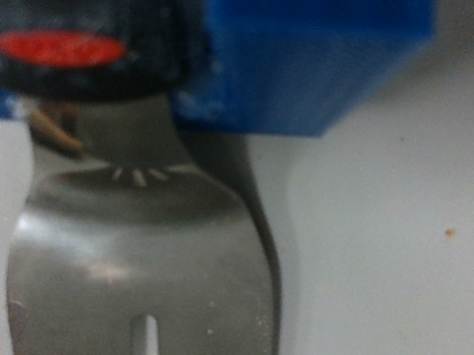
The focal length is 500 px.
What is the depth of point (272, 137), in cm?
7.8
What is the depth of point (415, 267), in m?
0.09
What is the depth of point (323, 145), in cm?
7.9
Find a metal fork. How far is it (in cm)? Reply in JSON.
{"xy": [130, 239], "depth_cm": 7.7}
